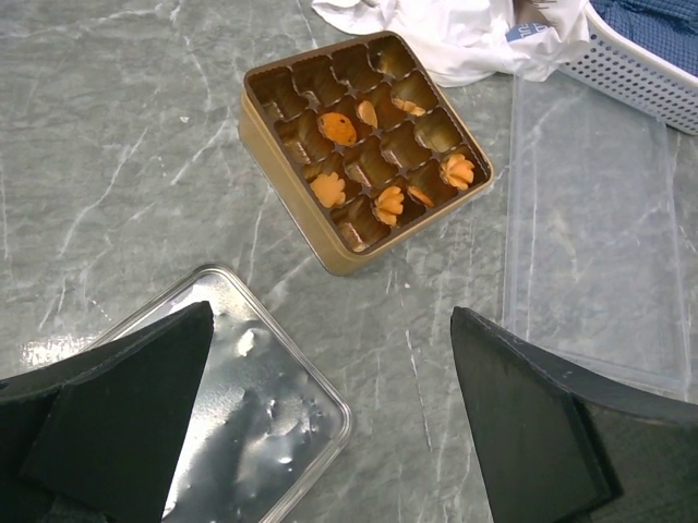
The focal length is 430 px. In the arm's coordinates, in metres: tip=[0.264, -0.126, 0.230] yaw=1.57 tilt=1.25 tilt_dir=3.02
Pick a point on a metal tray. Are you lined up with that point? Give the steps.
Metal tray: pixel (269, 425)
Where the gripper would land, going straight down: (251, 372)
Offset right in the image ≈ 0.018 m
Offset up in the image ≈ -0.040 m
Image right, in the arm's axes = (cos(yaw), sin(yaw)) = (cos(1.57), sin(1.57)) = (0.001, 1.000)
Image up, in the arm's axes = (-sin(yaw), cos(yaw)) = (-1.000, 0.001)
Move = offset right × image right + offset up × image up = 0.018 × (0.001, 1.000) + (-0.040) × (-1.000, 0.001) = (0.040, 0.018) m
Target = tip + move = (0.264, -0.126) + (0.040, 0.018) = (0.304, -0.108) m
Distance to move = √(0.040² + 0.018²) = 0.044 m
Lined up (within 0.02 m)? 0.044 ≥ 0.02, so no
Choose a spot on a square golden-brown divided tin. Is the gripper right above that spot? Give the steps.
Square golden-brown divided tin: pixel (362, 147)
Where the gripper would land, going straight down: (251, 372)
Offset right in the image ≈ 0.076 m
Offset up in the image ≈ 0.199 m
Image right, in the arm's axes = (cos(yaw), sin(yaw)) = (cos(1.57), sin(1.57)) = (0.001, 1.000)
Image up, in the arm's axes = (-sin(yaw), cos(yaw)) = (-1.000, 0.001)
Move = offset right × image right + offset up × image up = 0.076 × (0.001, 1.000) + 0.199 × (-1.000, 0.001) = (-0.199, 0.076) m
Target = tip + move = (0.264, -0.126) + (-0.199, 0.076) = (0.065, -0.050) m
Distance to move = √((-0.199)² + 0.076²) = 0.213 m
Lined up (within 0.02 m)? 0.213 ≥ 0.02, so no
